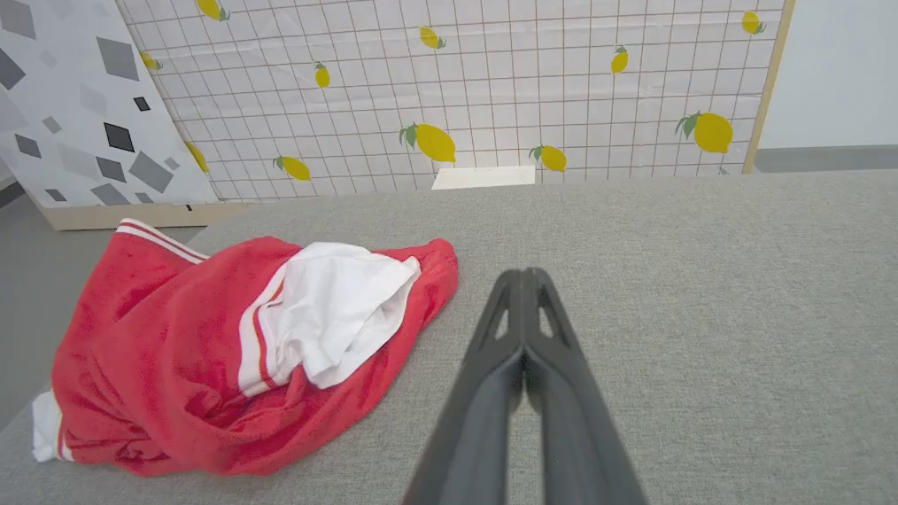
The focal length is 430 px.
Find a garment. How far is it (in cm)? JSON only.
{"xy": [209, 356], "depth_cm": 20.9}
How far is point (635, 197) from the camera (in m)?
0.414
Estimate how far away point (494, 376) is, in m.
0.075
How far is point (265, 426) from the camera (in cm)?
19.4
